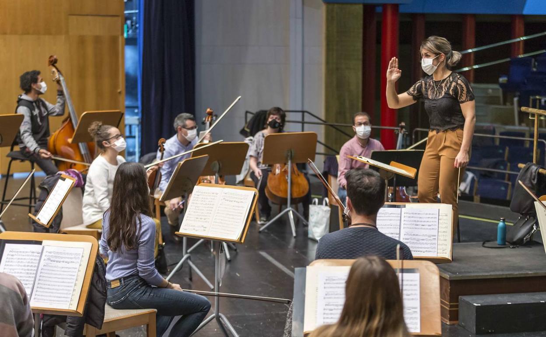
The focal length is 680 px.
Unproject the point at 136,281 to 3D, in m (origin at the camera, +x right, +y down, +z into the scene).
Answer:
(-0.64, 0.53, 3.17)

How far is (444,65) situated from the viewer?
13.2 ft

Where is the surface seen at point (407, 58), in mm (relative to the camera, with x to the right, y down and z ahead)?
(2638, -2151, 13344)

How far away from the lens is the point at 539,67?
9.27 metres

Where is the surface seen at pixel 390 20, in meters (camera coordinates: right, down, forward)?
(1.60, -2.00, 9.25)

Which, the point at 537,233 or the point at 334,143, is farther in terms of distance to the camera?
the point at 334,143

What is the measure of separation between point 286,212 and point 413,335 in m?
3.93

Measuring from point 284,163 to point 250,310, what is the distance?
81.2 inches

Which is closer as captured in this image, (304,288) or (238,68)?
(304,288)

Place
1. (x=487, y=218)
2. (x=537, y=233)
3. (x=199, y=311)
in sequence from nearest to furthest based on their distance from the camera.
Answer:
1. (x=199, y=311)
2. (x=537, y=233)
3. (x=487, y=218)

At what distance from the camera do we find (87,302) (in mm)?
2854

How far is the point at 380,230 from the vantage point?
10.9 feet

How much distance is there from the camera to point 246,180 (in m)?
6.75

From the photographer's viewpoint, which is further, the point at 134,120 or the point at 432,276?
the point at 134,120

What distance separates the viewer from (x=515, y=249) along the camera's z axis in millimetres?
4523

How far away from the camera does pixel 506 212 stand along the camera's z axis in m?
6.93

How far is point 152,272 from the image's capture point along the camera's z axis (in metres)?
3.15

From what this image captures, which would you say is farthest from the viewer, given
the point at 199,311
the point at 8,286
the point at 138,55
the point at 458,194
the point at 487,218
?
the point at 138,55

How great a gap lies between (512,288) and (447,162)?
0.81m

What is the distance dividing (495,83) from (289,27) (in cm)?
423

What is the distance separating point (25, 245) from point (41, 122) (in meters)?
3.80

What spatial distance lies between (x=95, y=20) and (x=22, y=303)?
7502 millimetres

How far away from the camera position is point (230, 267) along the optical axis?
5230 mm
